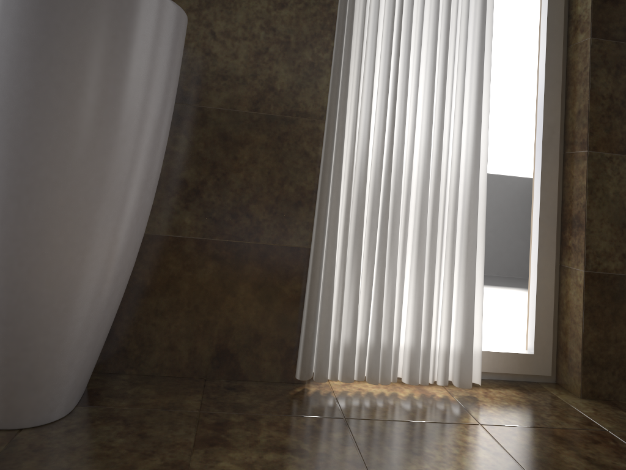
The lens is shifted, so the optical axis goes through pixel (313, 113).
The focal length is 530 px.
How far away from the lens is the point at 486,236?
4199mm

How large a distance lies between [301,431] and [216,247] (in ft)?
1.62

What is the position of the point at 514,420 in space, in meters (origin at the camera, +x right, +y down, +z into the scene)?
(0.50, 0.76, 1.31)

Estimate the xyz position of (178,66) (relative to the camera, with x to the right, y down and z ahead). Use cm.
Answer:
(-32, -11, 124)

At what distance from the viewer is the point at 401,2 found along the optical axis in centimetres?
154

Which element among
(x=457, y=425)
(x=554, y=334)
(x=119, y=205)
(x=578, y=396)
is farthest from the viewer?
(x=554, y=334)

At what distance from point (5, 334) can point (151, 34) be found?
0.64 metres

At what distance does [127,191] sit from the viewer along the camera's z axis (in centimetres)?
110

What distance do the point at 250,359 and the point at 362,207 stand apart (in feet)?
1.64

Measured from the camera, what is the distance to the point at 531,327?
164 cm

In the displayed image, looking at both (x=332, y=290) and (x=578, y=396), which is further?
(x=578, y=396)

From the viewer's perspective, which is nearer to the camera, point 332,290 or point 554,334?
point 332,290

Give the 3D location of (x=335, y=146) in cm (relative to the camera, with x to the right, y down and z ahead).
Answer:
(6, 9, 146)

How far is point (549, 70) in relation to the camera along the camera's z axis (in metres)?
1.74

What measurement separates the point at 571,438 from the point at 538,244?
0.56 m

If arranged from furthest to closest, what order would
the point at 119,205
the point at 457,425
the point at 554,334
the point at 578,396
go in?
the point at 554,334 > the point at 578,396 > the point at 457,425 > the point at 119,205

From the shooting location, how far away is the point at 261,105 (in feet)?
4.90

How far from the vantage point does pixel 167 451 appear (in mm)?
1006

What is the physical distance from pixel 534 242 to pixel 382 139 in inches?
25.4

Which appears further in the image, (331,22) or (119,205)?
(331,22)

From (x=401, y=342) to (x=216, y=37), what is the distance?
3.27 feet

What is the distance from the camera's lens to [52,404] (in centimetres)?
106

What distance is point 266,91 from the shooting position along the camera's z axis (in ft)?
4.92
